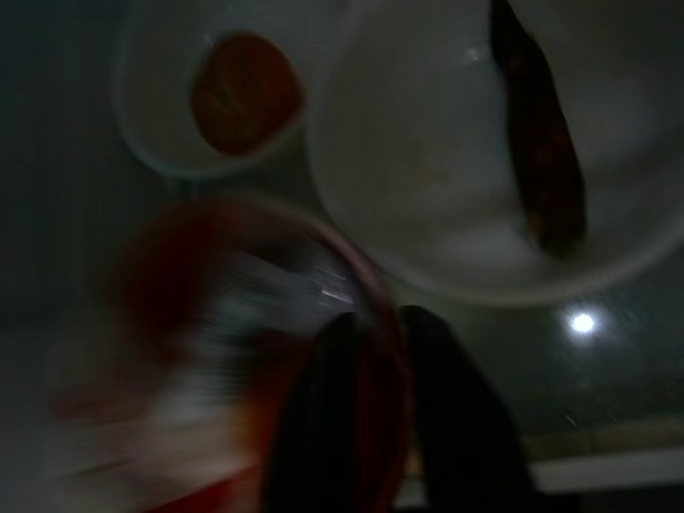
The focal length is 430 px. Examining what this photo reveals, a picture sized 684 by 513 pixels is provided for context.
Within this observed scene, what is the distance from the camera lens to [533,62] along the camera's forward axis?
0.630 ft

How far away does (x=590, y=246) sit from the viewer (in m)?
0.166

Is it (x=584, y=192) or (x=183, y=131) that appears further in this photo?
(x=183, y=131)

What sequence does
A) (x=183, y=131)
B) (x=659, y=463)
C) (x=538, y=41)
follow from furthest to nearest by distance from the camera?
1. (x=183, y=131)
2. (x=538, y=41)
3. (x=659, y=463)

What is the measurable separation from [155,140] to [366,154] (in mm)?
116

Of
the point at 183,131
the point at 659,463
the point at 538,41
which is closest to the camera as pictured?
the point at 659,463

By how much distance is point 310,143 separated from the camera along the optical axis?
7.47 inches

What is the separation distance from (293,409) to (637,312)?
0.165 meters

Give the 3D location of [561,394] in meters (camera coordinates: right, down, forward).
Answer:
(0.094, 0.062, 0.185)

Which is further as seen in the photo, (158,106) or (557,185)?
(158,106)

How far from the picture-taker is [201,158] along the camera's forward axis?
222 mm

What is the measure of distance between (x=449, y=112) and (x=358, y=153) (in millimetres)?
51

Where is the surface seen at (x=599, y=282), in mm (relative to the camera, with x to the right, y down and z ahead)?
(85, 11, 145)

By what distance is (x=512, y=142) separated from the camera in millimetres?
189

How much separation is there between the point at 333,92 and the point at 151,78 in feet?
0.396

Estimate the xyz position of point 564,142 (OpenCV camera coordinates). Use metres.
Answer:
(0.092, -0.045, 0.179)

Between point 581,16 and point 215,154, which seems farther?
point 215,154

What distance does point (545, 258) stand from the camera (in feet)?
0.572

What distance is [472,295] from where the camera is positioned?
6.15 inches

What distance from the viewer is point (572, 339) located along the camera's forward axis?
187mm

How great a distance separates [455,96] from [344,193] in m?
0.078

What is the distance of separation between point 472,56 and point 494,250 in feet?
0.311

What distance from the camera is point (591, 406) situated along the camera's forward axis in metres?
0.180
